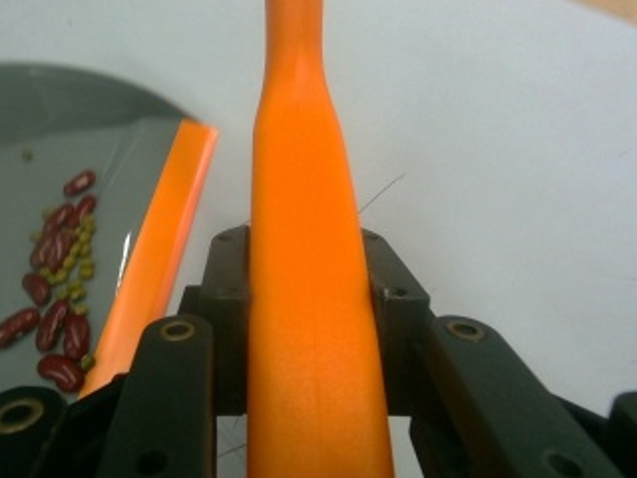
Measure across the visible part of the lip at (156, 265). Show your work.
Actual size: about 1.8 cm
Edges: (130, 257), (175, 272)
Size in pixels = sqrt((175 - 130)^2 + (272 - 257)^2) = 47 px
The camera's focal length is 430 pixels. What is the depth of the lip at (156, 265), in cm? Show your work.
Distance from the camera = focal length * actual size / size in pixels = 430 * 1.8 / 47 = 16.5 cm
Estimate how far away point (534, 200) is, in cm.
17.5
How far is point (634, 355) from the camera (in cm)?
14.1
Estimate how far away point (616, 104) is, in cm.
20.3
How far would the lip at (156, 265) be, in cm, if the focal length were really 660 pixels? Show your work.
Distance from the camera = focal length * actual size / size in pixels = 660 * 1.8 / 47 = 25.3 cm
